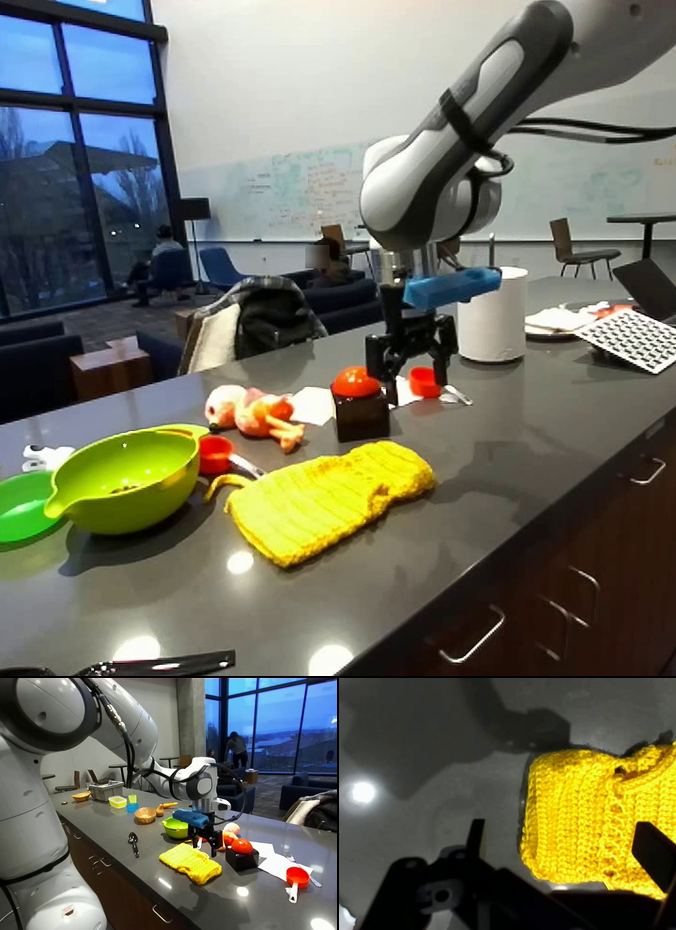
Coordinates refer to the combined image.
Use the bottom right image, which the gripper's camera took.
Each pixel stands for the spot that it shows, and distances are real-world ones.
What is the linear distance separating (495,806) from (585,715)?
13.3 centimetres

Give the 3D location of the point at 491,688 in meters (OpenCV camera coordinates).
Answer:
(-0.015, -0.112, 0.267)

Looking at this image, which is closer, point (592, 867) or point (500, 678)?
point (500, 678)

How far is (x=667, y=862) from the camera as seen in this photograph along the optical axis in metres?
0.13

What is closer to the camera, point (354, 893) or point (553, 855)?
point (553, 855)

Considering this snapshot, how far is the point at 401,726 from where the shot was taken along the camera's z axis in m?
0.28

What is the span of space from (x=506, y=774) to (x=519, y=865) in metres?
0.11

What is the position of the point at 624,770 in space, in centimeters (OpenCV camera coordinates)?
(11.5, -3.3, 26.9)

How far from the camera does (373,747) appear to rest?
289 mm

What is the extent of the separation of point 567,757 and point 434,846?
0.589 ft

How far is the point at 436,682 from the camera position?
0.879 feet

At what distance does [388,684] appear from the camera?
27.0 cm

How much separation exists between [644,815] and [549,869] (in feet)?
0.35

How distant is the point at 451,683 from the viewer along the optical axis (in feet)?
0.88

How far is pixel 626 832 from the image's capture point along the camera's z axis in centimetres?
27.6

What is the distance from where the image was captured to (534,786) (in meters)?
0.27

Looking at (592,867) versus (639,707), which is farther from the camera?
(592,867)
